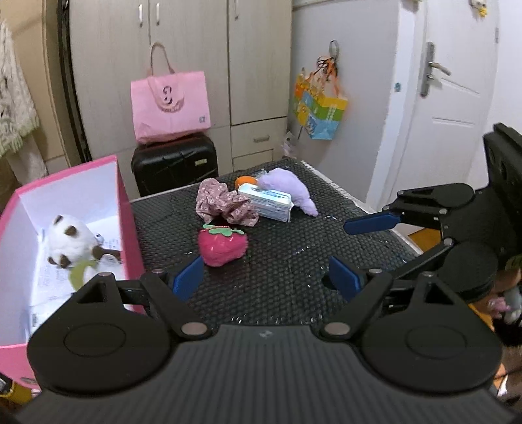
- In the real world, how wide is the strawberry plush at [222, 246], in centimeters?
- approximately 6.3 centimeters
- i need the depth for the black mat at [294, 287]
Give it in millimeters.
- approximately 281 millimeters
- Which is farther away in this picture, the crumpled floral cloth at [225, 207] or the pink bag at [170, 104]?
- the pink bag
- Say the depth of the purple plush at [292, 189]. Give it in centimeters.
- approximately 36.9 centimeters
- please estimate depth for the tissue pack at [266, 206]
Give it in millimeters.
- approximately 359 millimeters
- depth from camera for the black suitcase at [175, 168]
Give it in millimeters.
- approximately 901 millimeters
